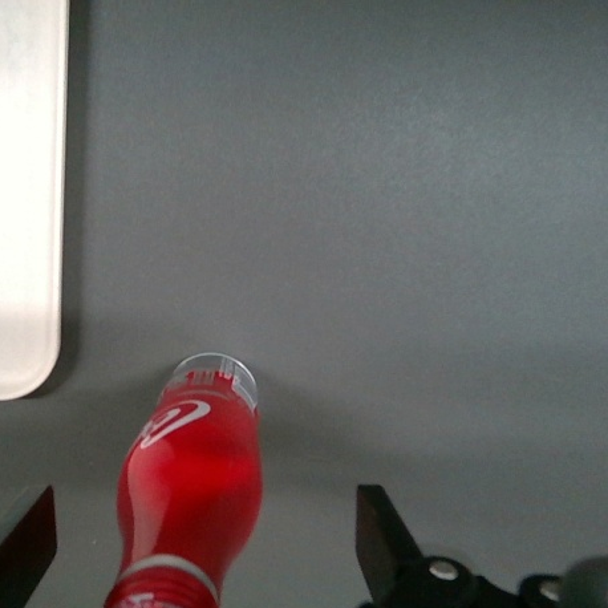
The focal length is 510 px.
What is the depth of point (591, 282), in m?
0.28
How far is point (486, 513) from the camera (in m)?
0.30
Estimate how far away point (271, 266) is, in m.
0.27
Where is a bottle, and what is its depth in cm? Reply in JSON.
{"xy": [189, 498], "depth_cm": 14.2}
